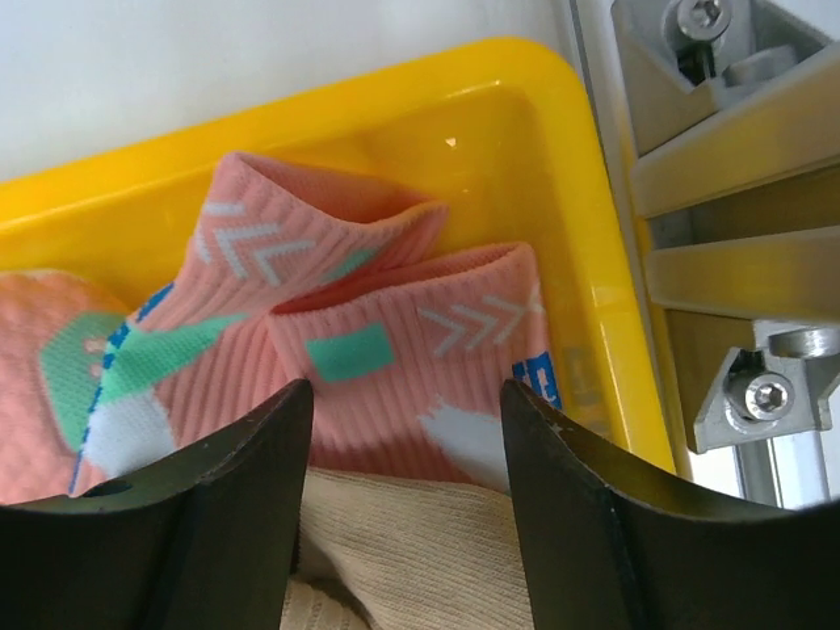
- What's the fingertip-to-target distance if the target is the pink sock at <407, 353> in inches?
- 0.5 in
